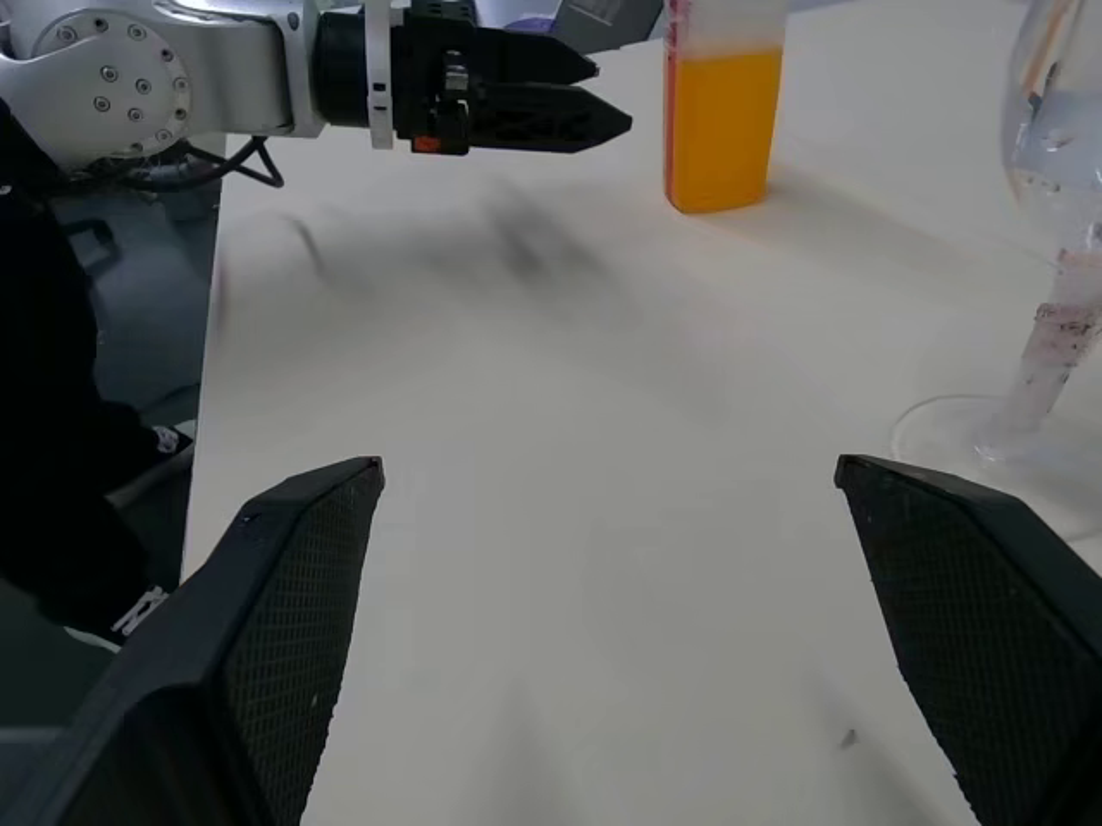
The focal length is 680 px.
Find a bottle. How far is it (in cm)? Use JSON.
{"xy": [725, 43], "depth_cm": 34.1}
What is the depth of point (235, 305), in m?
0.349
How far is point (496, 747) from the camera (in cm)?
16.8
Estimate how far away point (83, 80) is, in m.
0.278
